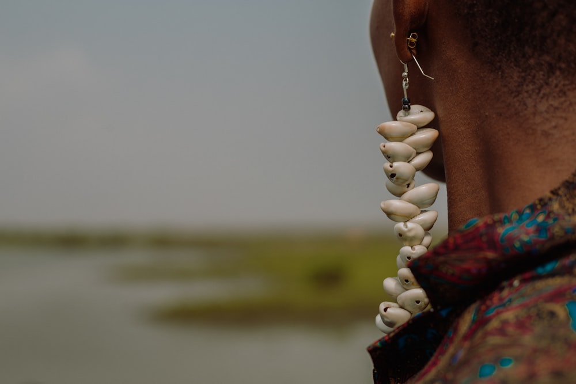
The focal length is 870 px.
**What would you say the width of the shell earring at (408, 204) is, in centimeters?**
My estimate is 2.3 cm.

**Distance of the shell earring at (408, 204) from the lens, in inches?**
The camera is 15.9 in from the shell earring at (408, 204).

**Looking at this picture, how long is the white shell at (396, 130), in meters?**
It's 0.019 m long.

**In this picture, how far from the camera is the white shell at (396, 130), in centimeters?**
Looks like 40.1 cm.

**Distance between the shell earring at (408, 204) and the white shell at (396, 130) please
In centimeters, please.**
Around 3.4 cm.

